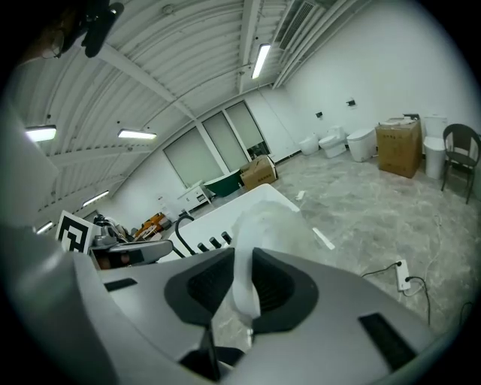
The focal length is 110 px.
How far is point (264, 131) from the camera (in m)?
3.702
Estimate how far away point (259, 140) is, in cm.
390.8
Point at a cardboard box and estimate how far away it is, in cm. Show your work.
Pixel: (259, 171)
Endpoints: (242, 180), (273, 165)
Size in pixels = sqrt((273 - 242)**2 + (180 - 165)**2) = 34 px
Physical size ~ 81.0 cm
Depth = focal length * physical size / size in pixels = 110 * 81.0 / 34 = 262.1 cm
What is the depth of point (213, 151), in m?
3.853
